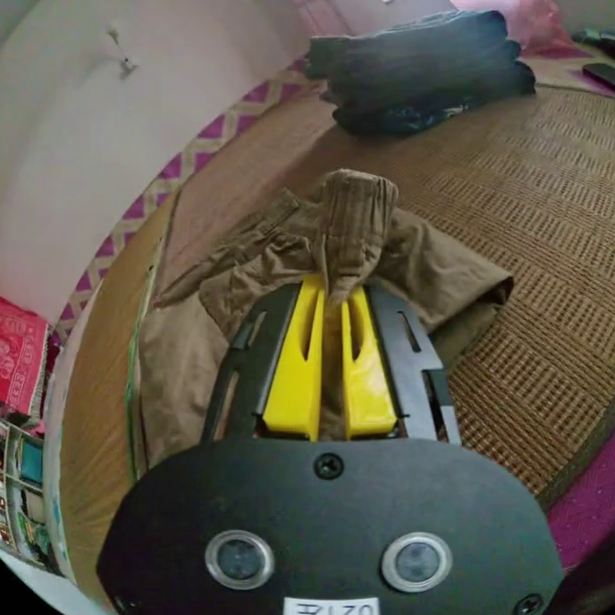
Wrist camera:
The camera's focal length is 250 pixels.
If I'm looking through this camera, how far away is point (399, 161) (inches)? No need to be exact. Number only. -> 16
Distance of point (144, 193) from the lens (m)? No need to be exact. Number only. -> 1.49
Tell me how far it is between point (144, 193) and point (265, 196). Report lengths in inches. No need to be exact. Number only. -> 56
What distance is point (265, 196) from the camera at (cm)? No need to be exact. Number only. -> 67
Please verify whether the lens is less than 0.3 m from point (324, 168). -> No
